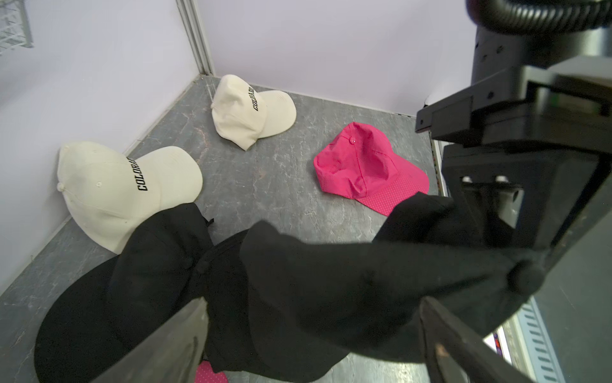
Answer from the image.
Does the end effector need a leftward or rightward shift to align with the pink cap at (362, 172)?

right

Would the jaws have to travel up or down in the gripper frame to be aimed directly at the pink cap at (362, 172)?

down

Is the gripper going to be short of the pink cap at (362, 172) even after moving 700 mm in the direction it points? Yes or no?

no

